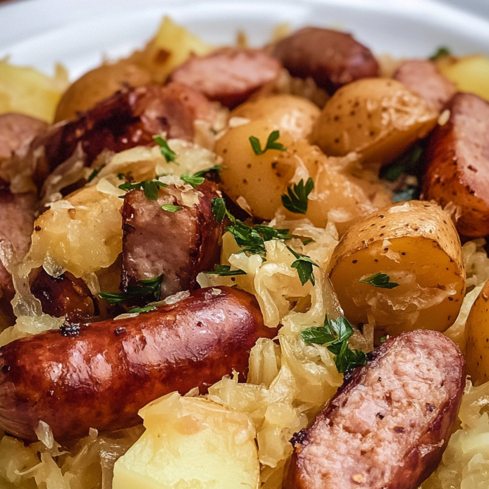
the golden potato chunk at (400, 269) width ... 0.037 m
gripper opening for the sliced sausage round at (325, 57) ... 0.023 m
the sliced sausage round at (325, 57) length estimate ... 0.041 m
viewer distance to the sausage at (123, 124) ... 0.281 m
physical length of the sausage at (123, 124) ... 0.059 m
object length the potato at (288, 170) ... 0.055 m
